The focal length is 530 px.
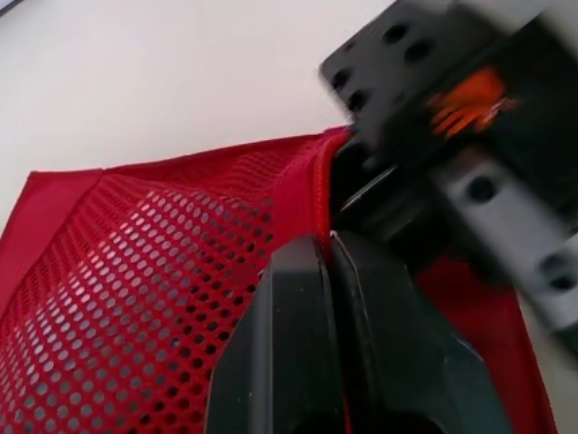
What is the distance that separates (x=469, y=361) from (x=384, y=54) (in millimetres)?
63

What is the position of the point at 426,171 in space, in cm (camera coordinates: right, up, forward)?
(2.5, 0.8, 9.8)

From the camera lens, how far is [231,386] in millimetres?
63

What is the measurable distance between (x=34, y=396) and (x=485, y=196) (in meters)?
0.12

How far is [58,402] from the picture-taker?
12.7 centimetres

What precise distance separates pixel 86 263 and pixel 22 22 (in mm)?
367

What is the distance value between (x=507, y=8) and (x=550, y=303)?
4.4cm

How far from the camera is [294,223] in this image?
4.53 inches

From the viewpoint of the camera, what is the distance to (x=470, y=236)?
9.0 centimetres

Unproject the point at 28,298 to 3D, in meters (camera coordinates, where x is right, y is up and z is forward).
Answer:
(-0.082, -0.026, 0.165)

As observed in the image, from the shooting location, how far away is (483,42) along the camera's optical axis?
3.34 inches

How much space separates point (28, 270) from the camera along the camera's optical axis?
17.9 centimetres

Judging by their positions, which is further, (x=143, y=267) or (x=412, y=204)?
(x=143, y=267)

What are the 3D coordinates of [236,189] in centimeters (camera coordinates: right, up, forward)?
(-1.8, 0.9, 18.0)

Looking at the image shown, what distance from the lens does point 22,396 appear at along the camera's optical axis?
0.13 m

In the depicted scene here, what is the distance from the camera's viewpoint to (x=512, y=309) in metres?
0.13

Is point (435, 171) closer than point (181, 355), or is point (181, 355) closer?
point (435, 171)

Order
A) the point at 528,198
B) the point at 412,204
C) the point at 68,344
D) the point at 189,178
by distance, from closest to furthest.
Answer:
the point at 528,198 → the point at 412,204 → the point at 68,344 → the point at 189,178

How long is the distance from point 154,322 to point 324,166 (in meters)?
0.06

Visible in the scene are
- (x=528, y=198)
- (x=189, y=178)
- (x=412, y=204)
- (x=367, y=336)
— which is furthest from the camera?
(x=189, y=178)

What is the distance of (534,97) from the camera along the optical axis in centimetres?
8.6

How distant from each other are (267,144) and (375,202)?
96mm

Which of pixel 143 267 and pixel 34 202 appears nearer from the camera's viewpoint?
pixel 143 267
